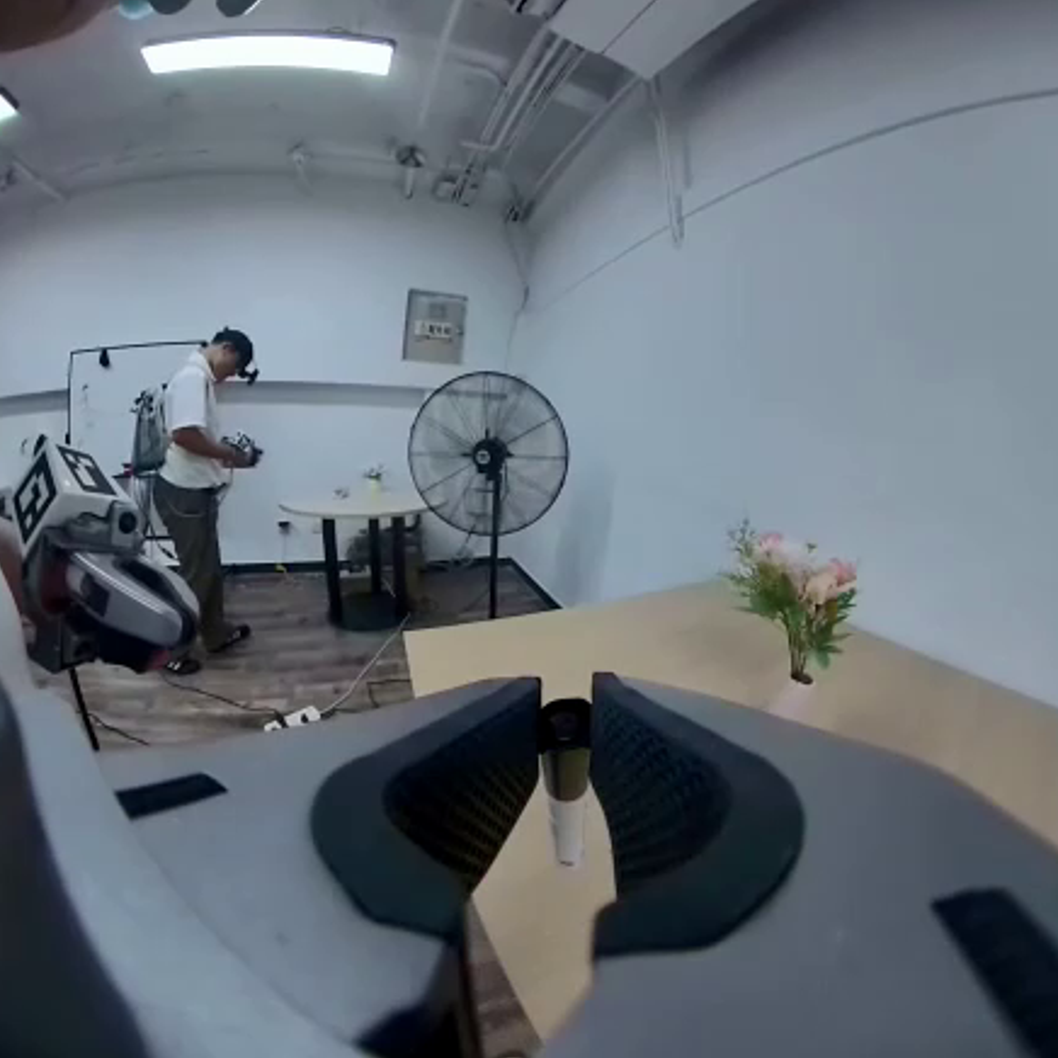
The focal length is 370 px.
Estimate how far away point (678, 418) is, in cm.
138.0
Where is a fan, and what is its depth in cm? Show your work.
Pixel: (486, 440)
Endpoints: (439, 518), (567, 444)
Size in the image = √((567 − 439)² + (518 − 444)²) = 148 px
Real size ≈ 70.3 cm
Depth = focal length × real size / size in the image = 370 × 70.3 / 148 = 175.8 cm
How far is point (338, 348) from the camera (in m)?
2.241
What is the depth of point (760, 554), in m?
0.422
